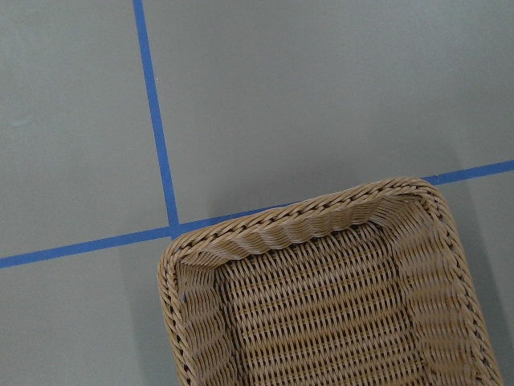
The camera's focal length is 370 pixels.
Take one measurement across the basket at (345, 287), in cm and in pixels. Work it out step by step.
True span ≈ 24.7 cm
Edge pixels: (174, 351), (469, 274)
Apparent span = √((469 - 174)² + (351 - 274)²) = 305 px
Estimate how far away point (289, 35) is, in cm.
40.0
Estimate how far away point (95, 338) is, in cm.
37.3
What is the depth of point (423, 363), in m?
0.343
